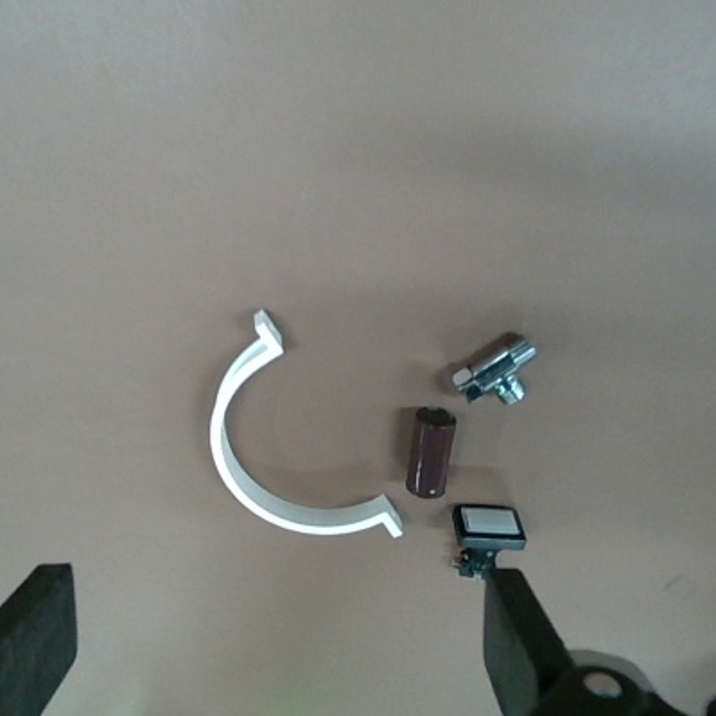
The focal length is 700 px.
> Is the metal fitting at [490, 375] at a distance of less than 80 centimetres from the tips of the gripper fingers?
Yes.
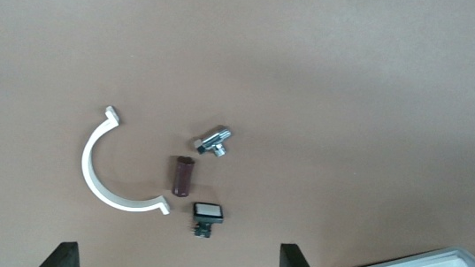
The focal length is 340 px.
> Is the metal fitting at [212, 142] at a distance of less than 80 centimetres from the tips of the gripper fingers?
Yes.
